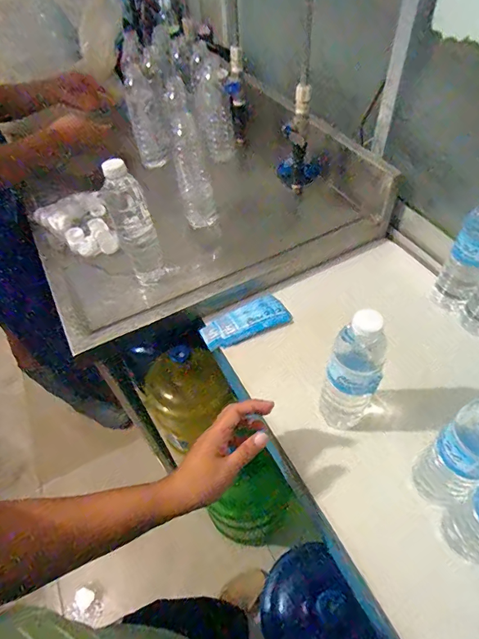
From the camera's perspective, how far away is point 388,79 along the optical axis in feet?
2.138

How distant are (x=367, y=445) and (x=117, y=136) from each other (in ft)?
2.668

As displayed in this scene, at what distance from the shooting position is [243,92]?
34.85 inches

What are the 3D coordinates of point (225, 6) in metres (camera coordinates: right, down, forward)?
(-0.038, -0.849, 1.069)

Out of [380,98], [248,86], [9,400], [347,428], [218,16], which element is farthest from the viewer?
[9,400]

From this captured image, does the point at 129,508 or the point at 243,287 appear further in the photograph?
the point at 243,287

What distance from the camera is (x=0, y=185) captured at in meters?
0.823

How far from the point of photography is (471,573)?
0.426 meters

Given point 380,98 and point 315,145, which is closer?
point 380,98

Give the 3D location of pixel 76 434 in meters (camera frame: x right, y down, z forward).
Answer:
(-0.641, 0.455, 1.542)

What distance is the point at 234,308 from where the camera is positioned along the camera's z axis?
0.684m

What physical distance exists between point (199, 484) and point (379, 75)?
717 millimetres

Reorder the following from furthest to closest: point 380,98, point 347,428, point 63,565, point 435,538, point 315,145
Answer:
point 315,145 > point 380,98 > point 347,428 > point 435,538 > point 63,565

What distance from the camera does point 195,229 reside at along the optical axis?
0.765 metres

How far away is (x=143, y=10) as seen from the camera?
126.4cm

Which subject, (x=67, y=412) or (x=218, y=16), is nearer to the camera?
(x=218, y=16)

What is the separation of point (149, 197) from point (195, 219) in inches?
3.88

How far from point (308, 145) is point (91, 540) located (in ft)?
2.367

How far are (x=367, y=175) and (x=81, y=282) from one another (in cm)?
55.8

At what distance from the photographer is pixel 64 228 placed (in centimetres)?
77.3

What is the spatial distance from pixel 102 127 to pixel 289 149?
43.1 centimetres

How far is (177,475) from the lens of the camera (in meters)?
0.417

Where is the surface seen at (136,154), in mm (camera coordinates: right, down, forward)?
(-235, -375, 897)
